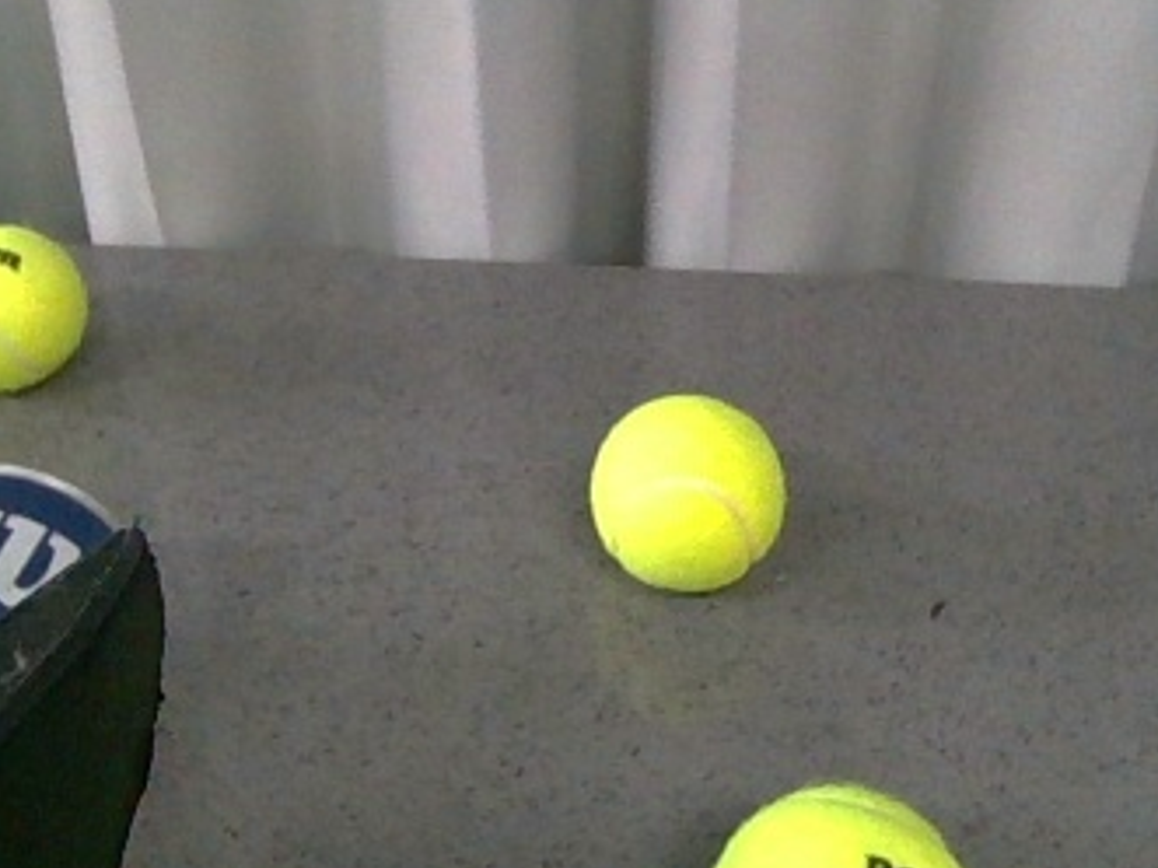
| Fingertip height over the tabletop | 27.8 cm |
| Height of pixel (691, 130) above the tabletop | 7.7 cm |
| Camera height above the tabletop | 34.7 cm |
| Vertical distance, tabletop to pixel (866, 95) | 9.0 cm |
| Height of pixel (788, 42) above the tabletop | 12.4 cm |
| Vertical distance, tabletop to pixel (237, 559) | 0.0 cm |
